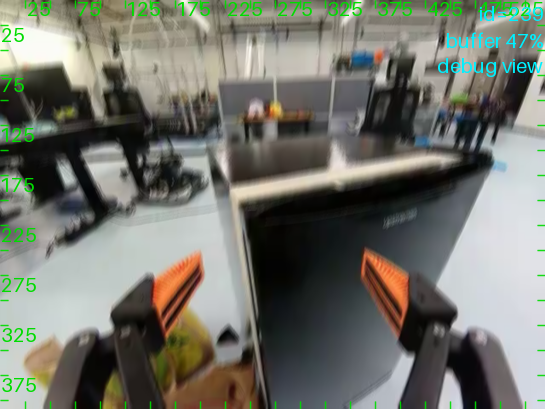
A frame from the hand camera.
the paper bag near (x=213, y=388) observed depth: 0.49 metres.
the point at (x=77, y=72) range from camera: 4.97 metres.
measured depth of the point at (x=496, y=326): 0.86 metres.
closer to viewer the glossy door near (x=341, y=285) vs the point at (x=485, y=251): The glossy door near (x=341, y=285).
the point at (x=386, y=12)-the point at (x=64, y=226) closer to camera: The point at (x=64, y=226).
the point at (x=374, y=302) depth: 0.39 metres.
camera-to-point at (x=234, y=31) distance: 5.20 metres.
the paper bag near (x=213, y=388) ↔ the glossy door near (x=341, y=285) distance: 0.44 metres.
